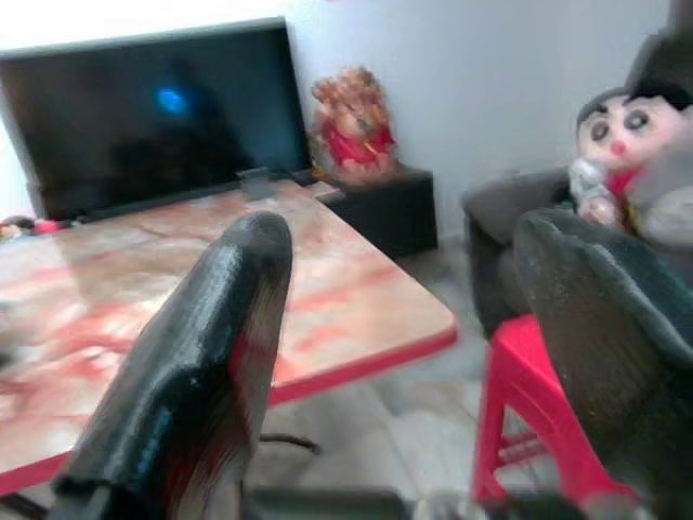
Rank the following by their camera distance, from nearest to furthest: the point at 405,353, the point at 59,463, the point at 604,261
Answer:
the point at 604,261
the point at 59,463
the point at 405,353

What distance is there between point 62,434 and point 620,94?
1092 mm

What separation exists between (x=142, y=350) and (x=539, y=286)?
74 mm

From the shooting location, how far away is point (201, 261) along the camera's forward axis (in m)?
0.072

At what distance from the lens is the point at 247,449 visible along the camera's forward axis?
0.073 meters

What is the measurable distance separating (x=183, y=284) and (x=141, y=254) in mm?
868

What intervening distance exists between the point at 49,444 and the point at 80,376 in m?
0.095

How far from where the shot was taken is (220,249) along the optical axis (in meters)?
0.072

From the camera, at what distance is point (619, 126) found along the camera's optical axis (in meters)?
0.869

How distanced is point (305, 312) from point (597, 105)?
81.1cm

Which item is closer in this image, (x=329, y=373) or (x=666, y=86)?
(x=329, y=373)

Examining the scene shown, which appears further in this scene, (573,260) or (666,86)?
(666,86)

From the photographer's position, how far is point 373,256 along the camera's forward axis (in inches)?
25.43

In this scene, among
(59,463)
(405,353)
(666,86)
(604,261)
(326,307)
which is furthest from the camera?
(666,86)

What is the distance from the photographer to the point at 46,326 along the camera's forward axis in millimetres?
544

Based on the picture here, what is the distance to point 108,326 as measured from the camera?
0.520 m

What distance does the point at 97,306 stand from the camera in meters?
0.595

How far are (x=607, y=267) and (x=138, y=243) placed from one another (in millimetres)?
999

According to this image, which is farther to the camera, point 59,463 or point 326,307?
point 326,307

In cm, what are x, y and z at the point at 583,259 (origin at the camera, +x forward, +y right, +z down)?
(7.0, 4.0, 0.1)

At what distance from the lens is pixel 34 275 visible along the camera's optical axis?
0.806m

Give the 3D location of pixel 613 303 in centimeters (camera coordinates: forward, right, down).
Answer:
(6.4, 4.1, 0.8)

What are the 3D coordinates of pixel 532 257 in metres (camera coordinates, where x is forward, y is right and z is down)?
(0.091, 0.040, 0.001)
